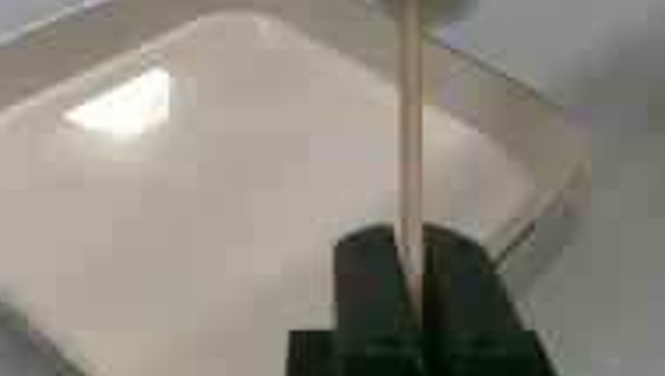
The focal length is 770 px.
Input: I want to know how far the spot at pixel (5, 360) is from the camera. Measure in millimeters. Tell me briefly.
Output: Close to 167 mm.
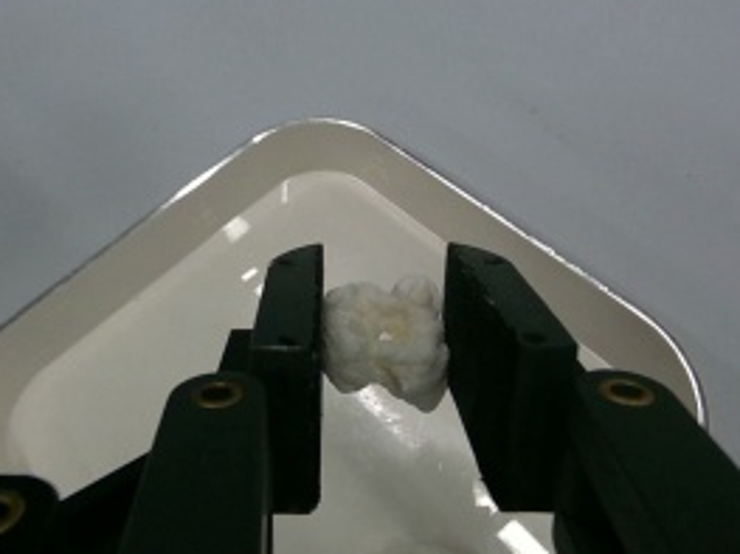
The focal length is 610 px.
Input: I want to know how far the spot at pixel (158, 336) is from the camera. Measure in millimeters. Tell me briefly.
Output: Close to 181 mm.
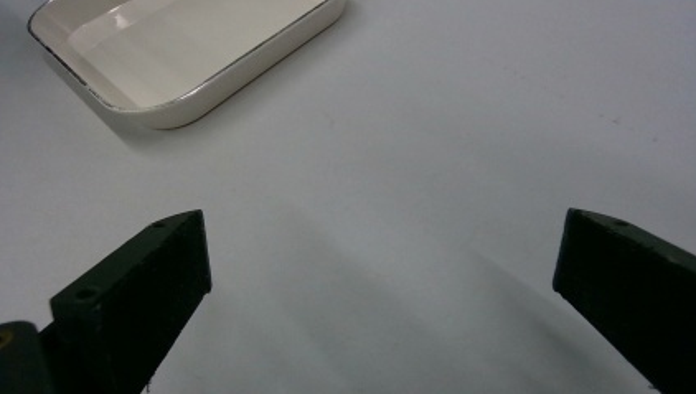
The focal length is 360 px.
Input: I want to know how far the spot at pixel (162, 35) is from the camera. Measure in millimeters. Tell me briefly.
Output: Close to 211 mm.
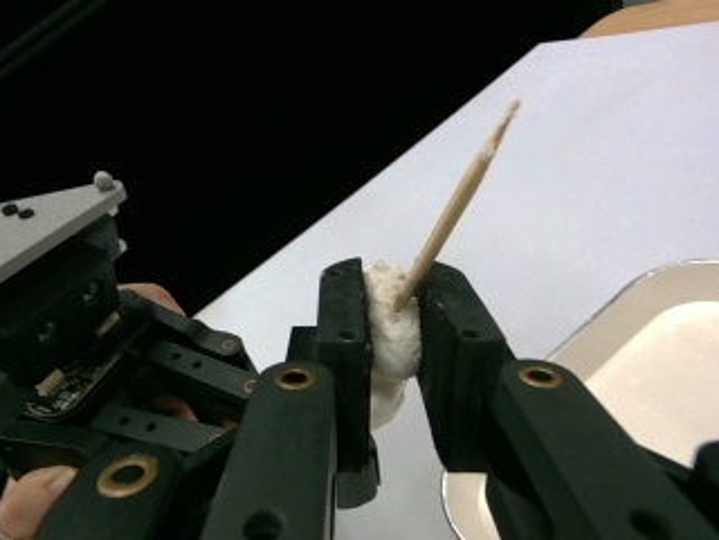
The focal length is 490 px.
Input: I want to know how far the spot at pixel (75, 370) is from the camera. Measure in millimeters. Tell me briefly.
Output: Close to 149 mm.
